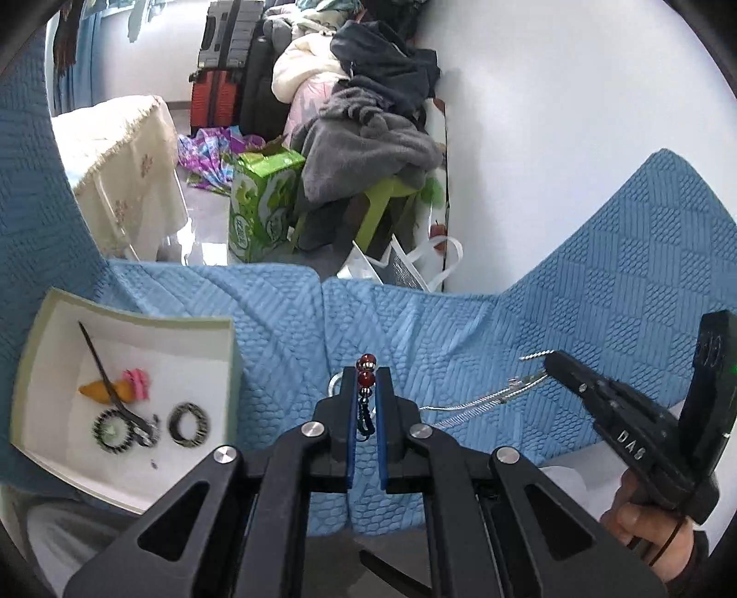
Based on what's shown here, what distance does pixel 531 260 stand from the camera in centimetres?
55.5

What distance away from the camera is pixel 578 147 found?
1.304 feet

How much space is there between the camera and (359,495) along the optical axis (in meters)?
0.263

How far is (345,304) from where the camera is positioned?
0.400 meters

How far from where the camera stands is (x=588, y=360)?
0.349m

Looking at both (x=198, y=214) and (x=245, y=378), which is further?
(x=198, y=214)

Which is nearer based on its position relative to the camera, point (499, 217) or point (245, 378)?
point (245, 378)

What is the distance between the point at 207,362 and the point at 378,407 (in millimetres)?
275

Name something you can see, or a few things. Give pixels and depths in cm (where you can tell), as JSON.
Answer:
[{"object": "silver ring", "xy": [335, 383]}, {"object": "red bead bracelet", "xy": [366, 368]}, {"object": "green carton", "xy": [263, 203], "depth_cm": 69.9}, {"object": "white box", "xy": [212, 331], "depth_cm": 22.7}, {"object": "blue quilted cover", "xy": [530, 322], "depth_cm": 46.4}, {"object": "dark patterned bangle", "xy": [188, 423]}]

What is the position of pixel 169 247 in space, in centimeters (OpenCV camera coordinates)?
(-67.4, -19.2, 79.4)

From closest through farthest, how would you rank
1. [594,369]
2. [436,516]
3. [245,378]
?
[436,516]
[245,378]
[594,369]

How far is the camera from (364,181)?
60.3cm

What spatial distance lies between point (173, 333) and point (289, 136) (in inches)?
32.16

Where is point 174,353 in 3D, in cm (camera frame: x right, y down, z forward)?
(-22.3, 6.0, 27.4)

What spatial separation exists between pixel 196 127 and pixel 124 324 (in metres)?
1.431

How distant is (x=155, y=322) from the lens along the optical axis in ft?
0.659

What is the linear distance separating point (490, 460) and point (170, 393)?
323mm

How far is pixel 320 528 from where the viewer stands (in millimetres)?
229
